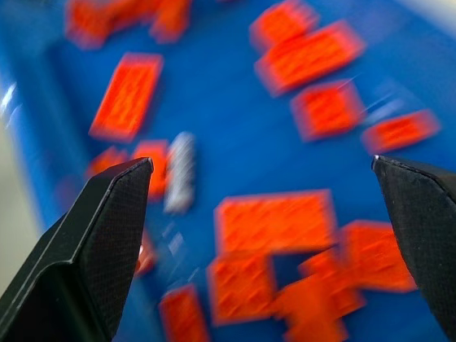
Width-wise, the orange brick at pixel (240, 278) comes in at 3.2 centimetres.
